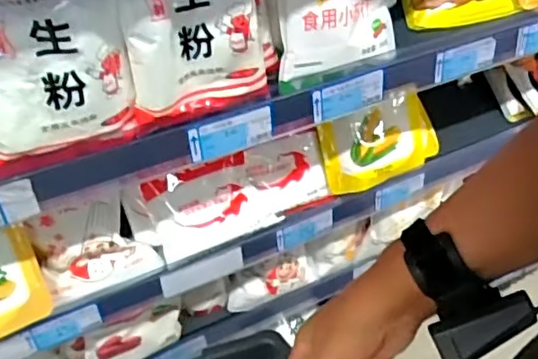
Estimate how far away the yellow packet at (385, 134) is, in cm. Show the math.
Edges: (324, 172), (431, 122)
Real size ~ 15.6 cm
Size in pixels = sqrt((431 - 324)**2 + (172 - 122)**2) = 118 px
Focal length ~ 570 px
Distance = focal length * real size / size in pixels = 570 * 15.6 / 118 = 75.4 cm
